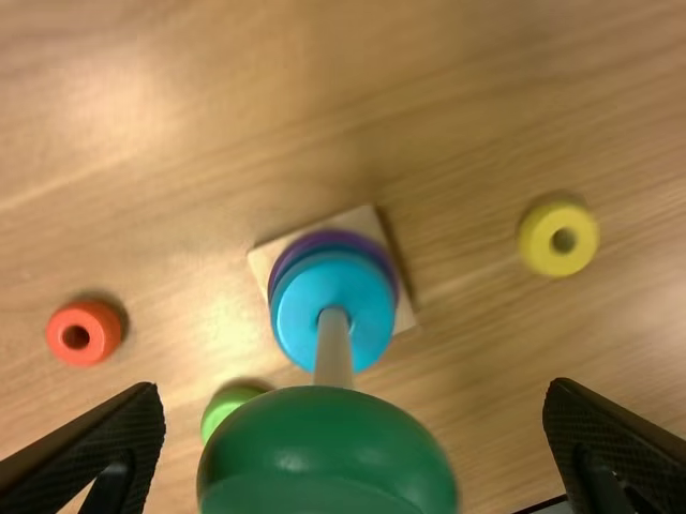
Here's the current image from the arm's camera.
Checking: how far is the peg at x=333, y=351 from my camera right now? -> About 15.6 centimetres.
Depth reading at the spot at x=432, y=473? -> About 8.3 centimetres.
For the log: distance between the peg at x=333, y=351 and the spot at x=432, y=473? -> About 7.7 centimetres.
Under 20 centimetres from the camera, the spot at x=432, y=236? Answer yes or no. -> No.
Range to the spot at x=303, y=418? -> About 8.2 centimetres.
